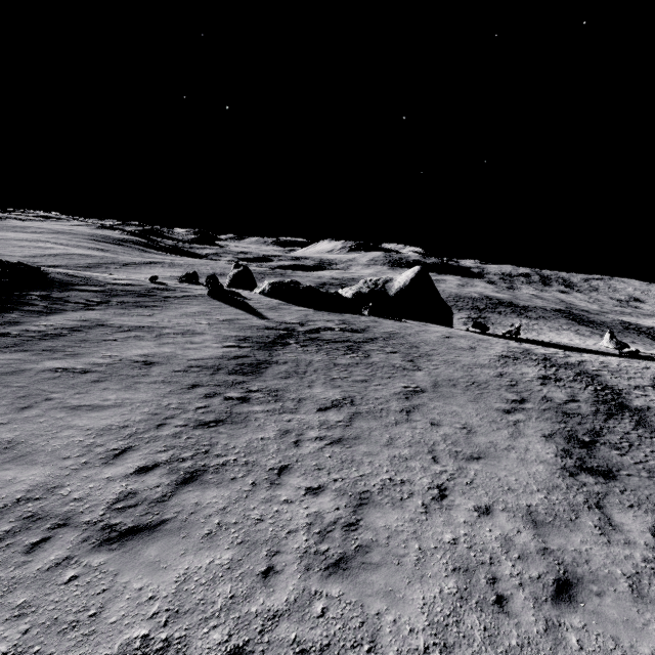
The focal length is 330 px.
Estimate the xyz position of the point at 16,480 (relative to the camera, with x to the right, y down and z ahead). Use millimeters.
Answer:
(-6795, 3347, 7164)

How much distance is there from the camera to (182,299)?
987 inches

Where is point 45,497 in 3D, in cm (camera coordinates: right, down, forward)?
(-586, 354, 680)

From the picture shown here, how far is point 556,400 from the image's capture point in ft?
50.7

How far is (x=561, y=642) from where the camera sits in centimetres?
522

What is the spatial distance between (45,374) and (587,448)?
1956cm

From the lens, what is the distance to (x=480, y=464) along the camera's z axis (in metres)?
9.76

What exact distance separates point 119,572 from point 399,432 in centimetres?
811

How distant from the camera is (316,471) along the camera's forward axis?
8.60 metres

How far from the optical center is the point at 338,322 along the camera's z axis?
991 inches

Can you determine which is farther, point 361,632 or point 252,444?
point 252,444

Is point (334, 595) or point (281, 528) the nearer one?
point (334, 595)

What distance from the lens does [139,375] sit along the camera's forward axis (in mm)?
12859

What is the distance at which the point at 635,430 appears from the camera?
13.3 meters

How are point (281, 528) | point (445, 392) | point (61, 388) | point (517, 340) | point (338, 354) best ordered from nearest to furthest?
1. point (281, 528)
2. point (61, 388)
3. point (445, 392)
4. point (338, 354)
5. point (517, 340)

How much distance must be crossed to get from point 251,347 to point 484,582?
13832mm

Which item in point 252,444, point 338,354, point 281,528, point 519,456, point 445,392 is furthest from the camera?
point 338,354

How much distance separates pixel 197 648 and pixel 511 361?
70.3 feet

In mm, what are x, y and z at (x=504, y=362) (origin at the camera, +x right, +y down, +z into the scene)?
(11059, 2212, 20516)

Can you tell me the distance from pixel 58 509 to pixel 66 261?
82591mm

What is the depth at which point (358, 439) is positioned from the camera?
10297 millimetres

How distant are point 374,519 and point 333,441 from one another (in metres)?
3.01
